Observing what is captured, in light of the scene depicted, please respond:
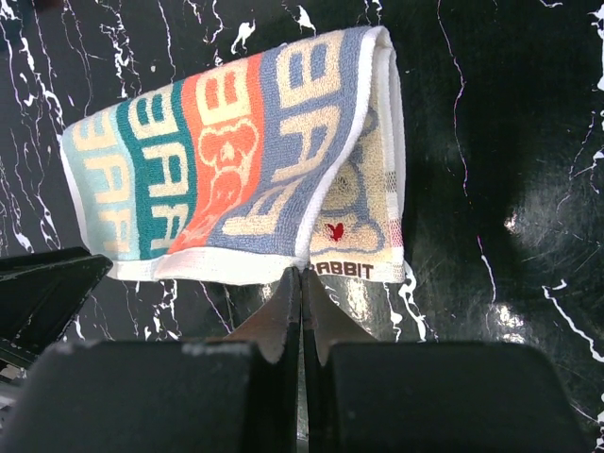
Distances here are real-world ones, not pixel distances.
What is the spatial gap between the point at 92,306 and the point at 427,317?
12.66 inches

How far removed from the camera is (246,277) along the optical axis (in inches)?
6.41

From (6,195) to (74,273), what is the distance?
215 millimetres

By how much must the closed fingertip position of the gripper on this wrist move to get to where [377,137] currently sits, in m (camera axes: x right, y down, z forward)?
(0.035, -0.063, 0.023)

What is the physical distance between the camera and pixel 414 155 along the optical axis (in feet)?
0.650

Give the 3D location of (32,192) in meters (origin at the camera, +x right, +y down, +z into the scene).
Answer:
(-0.276, -0.038, 0.369)

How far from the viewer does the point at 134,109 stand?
247 mm

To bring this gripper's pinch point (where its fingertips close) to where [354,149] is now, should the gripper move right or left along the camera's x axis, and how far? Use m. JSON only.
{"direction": "right", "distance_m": 0.025}

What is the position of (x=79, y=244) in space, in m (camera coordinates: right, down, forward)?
(-0.217, 0.014, 0.351)

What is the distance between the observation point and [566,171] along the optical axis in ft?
0.555

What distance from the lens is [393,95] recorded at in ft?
0.573

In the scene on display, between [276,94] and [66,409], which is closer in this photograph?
[66,409]

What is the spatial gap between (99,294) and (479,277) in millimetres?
334

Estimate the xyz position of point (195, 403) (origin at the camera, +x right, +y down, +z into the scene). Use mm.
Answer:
(-9, 15, 31)

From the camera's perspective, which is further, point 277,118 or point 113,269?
point 113,269

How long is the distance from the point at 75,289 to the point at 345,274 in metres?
0.195

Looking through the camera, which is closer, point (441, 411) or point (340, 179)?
point (441, 411)

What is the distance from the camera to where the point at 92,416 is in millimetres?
30

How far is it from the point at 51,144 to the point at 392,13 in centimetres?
31.9

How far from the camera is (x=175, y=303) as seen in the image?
0.308 m

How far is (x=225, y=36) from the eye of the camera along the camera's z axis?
23.4 centimetres

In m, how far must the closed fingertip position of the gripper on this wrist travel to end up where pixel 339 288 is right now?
0.091

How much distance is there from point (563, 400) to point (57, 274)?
0.961 feet

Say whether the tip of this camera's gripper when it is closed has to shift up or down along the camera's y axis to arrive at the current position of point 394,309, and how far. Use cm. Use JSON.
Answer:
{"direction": "down", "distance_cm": 2.8}

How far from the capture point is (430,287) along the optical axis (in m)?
0.209

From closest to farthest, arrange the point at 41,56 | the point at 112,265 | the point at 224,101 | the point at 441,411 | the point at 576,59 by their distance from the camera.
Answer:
the point at 441,411 < the point at 576,59 < the point at 224,101 < the point at 112,265 < the point at 41,56

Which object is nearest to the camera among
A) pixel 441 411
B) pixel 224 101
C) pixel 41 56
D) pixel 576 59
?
pixel 441 411
